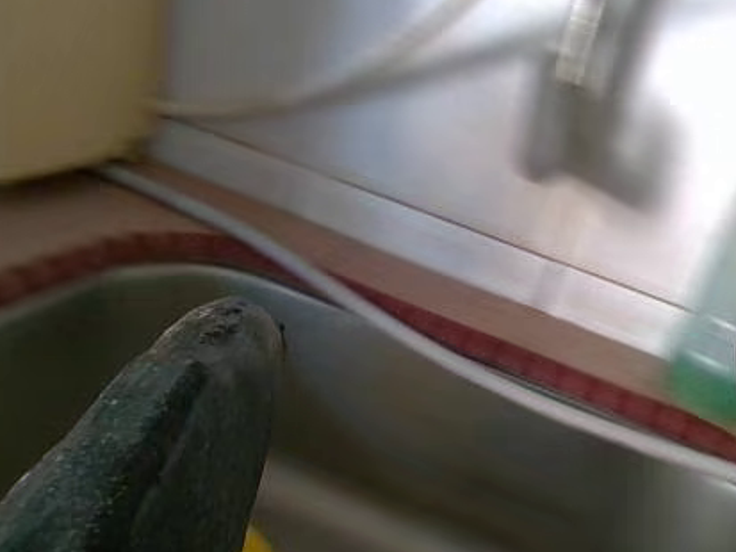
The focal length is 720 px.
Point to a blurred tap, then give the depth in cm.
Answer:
[596,73], 40.2 cm

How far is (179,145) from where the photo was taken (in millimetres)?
535

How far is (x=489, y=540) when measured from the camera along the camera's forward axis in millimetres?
431

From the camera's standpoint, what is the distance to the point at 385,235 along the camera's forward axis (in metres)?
0.497

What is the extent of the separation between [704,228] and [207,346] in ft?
1.334

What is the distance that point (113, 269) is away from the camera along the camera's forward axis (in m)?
0.416

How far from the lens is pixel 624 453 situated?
14.67 inches

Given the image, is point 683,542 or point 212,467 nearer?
point 212,467

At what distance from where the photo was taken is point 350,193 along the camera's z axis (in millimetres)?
498

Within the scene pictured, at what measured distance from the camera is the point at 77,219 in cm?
43.5

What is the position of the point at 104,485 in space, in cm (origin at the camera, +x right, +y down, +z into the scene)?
(-2.2, 1.8, 6.3)

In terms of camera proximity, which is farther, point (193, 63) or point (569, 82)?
point (193, 63)

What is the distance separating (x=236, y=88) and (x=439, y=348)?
23.7cm

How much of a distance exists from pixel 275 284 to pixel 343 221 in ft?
0.289

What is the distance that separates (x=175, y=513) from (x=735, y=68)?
420mm

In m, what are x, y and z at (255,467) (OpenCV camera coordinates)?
(-0.014, 0.024, 0.091)

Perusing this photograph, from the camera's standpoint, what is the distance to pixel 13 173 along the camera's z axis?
0.411 meters
